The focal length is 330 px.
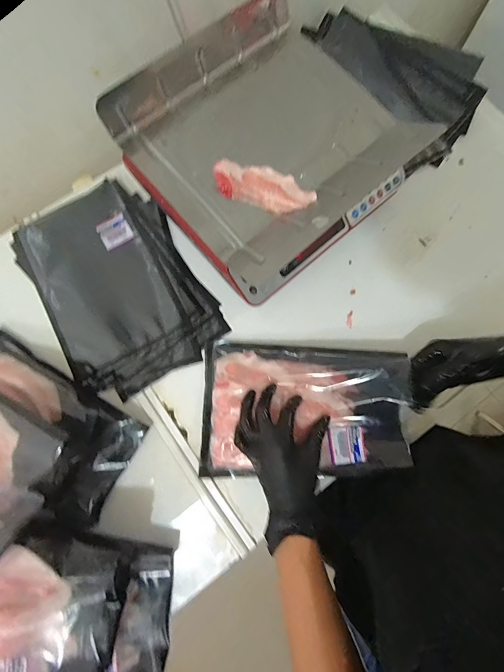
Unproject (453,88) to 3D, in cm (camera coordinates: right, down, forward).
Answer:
(35.0, -42.8, 55.5)

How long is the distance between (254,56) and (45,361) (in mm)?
574

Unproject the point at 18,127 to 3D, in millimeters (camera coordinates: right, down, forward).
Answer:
(-384, -343, 545)

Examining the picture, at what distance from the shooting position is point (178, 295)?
1.784ft

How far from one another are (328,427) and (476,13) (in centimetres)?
122.6

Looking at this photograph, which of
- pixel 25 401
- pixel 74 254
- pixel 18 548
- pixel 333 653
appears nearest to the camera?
pixel 333 653

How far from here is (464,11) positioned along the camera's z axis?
90.8 cm

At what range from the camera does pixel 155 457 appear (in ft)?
1.643

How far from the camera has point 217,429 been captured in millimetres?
497

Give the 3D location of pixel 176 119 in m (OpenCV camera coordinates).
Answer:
(-0.114, -0.329, 0.498)

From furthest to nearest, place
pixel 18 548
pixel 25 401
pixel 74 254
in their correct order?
pixel 74 254 → pixel 25 401 → pixel 18 548

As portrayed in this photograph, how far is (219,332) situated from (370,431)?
27.2cm

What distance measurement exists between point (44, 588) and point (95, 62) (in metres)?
0.730

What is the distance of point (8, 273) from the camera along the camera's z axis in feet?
1.836

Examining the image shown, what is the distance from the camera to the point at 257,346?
52.4 cm

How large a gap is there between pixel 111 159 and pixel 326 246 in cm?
43.5

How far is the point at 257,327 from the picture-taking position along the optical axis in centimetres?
53.3

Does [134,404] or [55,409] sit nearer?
[55,409]

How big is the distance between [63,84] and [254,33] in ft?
1.025

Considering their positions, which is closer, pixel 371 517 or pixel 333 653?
pixel 333 653

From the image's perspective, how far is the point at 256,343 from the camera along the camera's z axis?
0.525 metres

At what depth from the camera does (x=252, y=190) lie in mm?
465
